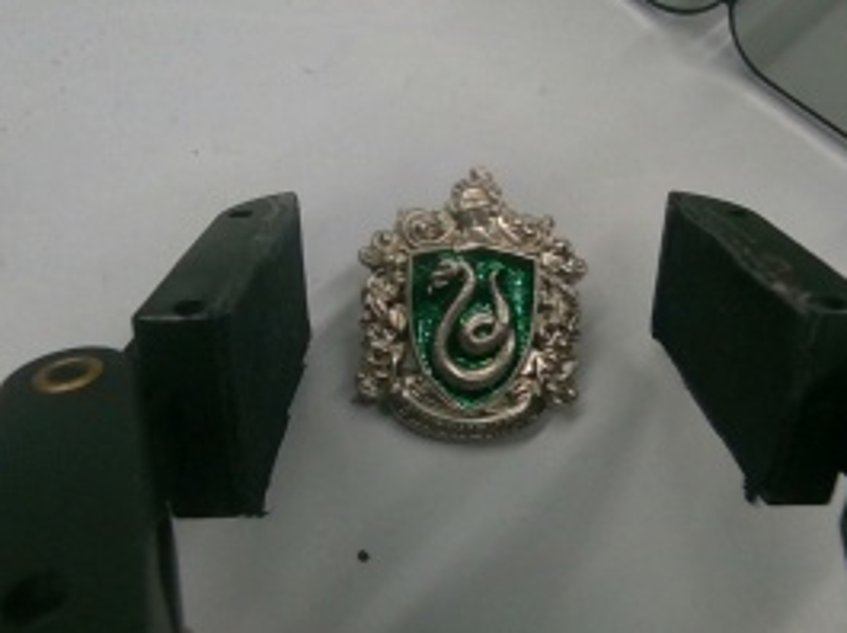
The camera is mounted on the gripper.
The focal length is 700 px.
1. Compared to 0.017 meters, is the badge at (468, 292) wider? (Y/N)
Y
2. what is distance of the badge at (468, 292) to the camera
It's 0.101 meters away.
